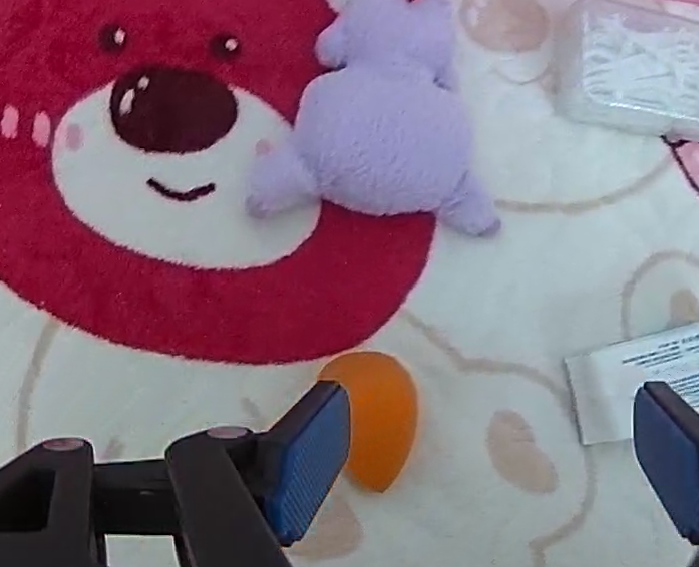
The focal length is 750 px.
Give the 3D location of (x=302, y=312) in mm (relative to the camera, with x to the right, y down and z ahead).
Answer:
(-19, 11, 299)

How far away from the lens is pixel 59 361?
0.273 m

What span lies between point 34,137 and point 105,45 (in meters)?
0.050

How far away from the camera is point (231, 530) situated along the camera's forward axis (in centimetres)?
8.1

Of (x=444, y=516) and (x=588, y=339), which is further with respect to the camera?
(x=588, y=339)

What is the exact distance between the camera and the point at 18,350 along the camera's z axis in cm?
27.0

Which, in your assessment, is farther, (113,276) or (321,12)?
(321,12)

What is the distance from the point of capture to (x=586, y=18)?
1.077ft

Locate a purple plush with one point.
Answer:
[383, 116]

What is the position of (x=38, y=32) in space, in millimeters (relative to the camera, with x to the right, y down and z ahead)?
(-139, -104, 295)

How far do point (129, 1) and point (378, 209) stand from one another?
14.5 centimetres

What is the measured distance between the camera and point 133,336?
0.281 meters

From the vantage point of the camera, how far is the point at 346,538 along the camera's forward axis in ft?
0.918

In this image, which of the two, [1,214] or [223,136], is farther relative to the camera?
[223,136]

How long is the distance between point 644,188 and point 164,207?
225mm

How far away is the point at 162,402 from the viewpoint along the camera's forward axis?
0.278 m

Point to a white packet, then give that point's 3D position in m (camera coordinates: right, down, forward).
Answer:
(610, 396), at (0.108, 0.049, 0.300)

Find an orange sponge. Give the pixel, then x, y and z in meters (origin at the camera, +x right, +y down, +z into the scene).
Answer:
(383,417), at (0.012, 0.049, 0.271)

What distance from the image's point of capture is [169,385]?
280mm

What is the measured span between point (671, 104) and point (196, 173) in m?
0.226
